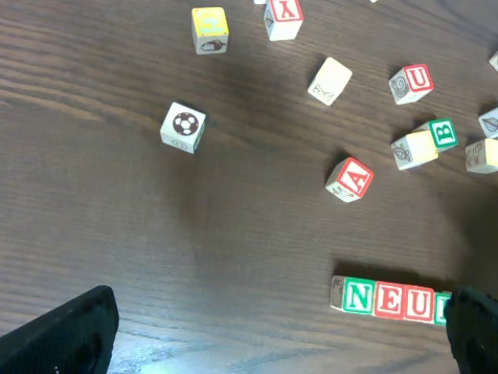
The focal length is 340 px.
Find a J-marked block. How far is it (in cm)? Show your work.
Pixel: (414, 148)
Edge pixels: (409, 135), (419, 164)
Span in the image = √((419 − 409)² + (164 − 135)²) = 31 px
Real span ≈ 3.2 cm
Depth = focal length × real span / span in the image = 340 × 3.2 / 31 = 35.1 cm
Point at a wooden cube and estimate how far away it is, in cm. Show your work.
Pixel: (487, 153)
Edge pixels: (487, 138), (487, 173)
Span in the image = 173 − 138 = 35 px
Real span ≈ 3.8 cm
Depth = focal length × real span / span in the image = 340 × 3.8 / 35 = 36.9 cm
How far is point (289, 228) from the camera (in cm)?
32.4
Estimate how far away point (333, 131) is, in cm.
35.6
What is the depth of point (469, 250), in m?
0.366
